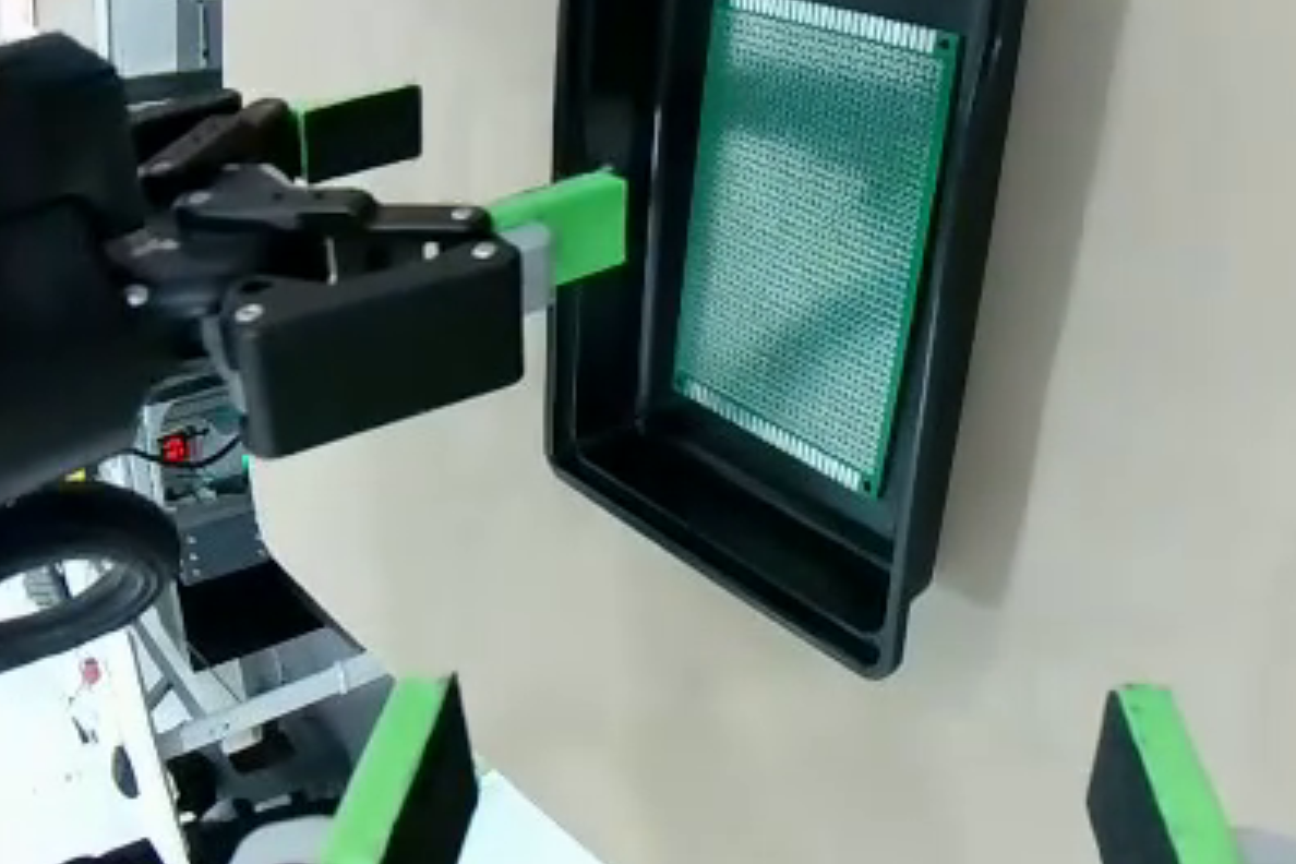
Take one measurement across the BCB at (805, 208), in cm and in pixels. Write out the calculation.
Actual size ≈ 12.1 cm
Edges: (765, 443), (841, 7)
Size in the image = √((841 - 765)² + (443 - 7)²) = 443 px
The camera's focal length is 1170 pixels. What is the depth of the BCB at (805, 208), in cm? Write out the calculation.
Distance = focal length × actual size / size in the image = 1170 × 12.1 / 443 = 32.0 cm
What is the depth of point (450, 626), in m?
0.495
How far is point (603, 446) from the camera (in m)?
0.354
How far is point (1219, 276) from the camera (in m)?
0.227
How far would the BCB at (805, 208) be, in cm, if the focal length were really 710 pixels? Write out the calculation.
Distance = focal length × actual size / size in the image = 710 × 12.1 / 443 = 19.4 cm
